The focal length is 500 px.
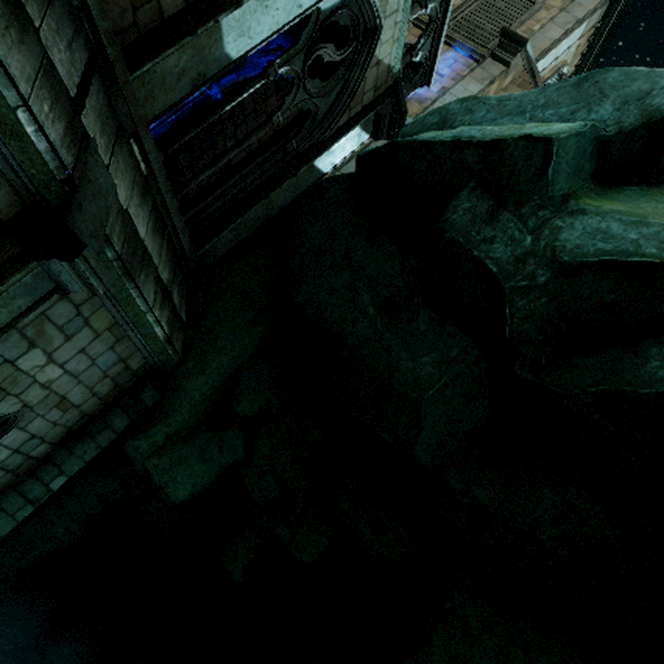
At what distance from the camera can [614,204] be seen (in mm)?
5841

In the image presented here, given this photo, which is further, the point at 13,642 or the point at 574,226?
the point at 13,642

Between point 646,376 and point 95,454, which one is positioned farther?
point 95,454

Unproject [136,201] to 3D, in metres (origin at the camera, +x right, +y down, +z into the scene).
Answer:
(-2.42, -1.56, 6.07)

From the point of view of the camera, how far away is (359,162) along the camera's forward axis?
8.33 meters

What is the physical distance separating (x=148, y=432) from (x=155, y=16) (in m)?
5.78

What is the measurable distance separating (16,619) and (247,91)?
1334cm

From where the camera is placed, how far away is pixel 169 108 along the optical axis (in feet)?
19.6

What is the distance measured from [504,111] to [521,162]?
1.97 meters

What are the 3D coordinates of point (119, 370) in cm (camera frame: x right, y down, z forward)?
(-335, 62, 748)

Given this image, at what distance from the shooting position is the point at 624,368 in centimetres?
510

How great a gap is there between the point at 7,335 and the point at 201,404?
356 cm

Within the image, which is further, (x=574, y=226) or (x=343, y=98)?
(x=343, y=98)

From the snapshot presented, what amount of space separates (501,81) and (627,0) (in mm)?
6650

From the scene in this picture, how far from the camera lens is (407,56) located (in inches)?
397

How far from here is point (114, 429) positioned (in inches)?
310

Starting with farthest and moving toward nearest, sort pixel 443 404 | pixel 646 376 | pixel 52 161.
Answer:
pixel 443 404 → pixel 646 376 → pixel 52 161

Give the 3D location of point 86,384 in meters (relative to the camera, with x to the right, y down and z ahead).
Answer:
(-3.67, 0.80, 7.04)

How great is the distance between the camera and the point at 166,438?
8134 millimetres

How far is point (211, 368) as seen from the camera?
27.0 ft

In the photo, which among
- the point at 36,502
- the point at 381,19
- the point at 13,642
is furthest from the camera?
the point at 13,642

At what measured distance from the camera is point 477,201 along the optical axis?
6352 millimetres

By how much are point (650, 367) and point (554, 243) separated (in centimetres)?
152
